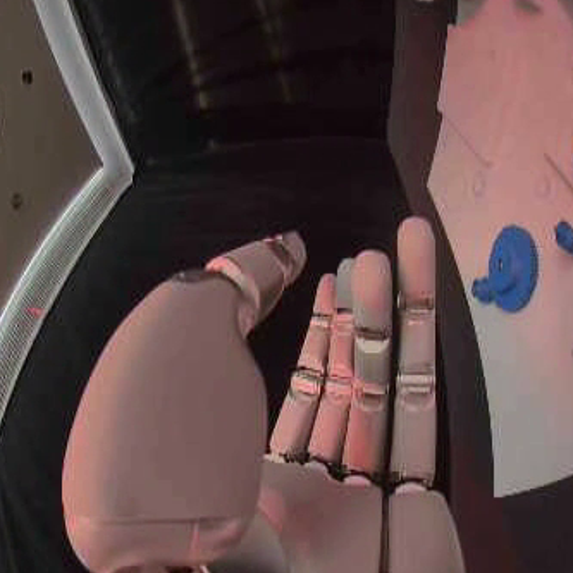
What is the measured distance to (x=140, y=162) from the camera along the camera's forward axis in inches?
49.67

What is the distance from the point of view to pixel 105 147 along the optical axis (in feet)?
3.849

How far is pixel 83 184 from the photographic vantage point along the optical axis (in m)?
1.092

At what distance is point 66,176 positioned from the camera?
3.199 ft

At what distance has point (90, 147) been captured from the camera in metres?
1.123

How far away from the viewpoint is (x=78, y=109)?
39.12 inches

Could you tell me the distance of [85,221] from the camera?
3.196 ft

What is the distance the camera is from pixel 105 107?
1.053 m

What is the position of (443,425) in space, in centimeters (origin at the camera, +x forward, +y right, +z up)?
(24.5, 20.9, -13.5)

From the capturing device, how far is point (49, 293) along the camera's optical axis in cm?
70.4

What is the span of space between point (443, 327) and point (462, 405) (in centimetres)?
10.2

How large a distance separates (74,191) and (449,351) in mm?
1785

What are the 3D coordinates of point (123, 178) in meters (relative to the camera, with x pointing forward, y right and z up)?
(1.276, -1.066, 0.624)

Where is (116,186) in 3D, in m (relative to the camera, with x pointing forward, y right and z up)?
(1.205, -1.062, 0.553)
